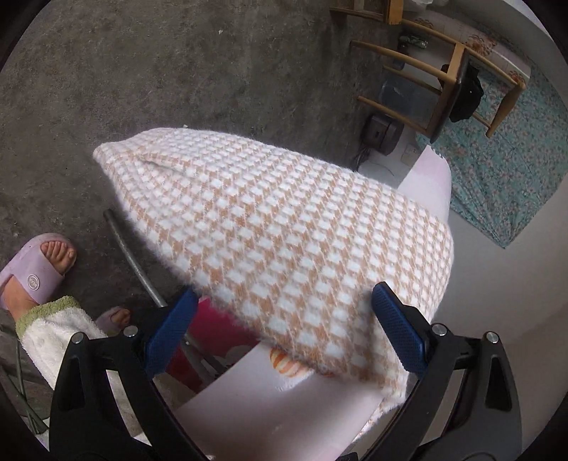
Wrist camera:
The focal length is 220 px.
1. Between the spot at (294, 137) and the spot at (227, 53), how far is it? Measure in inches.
15.3 in
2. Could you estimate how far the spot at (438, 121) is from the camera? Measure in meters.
0.612 m
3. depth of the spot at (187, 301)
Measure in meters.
0.094 m
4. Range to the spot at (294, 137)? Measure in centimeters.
66.7 cm
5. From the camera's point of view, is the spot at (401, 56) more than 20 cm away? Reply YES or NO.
YES
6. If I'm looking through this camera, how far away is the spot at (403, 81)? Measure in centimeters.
93.2 cm
